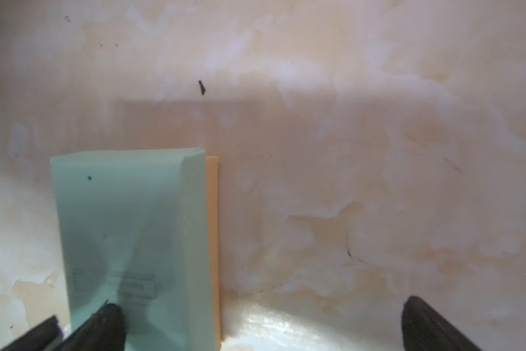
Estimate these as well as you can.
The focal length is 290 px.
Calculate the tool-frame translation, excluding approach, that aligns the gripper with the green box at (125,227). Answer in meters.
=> Move the gripper 0.044 m to the left and 0.029 m up.
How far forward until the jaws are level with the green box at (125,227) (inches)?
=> Close to 0.3 in.
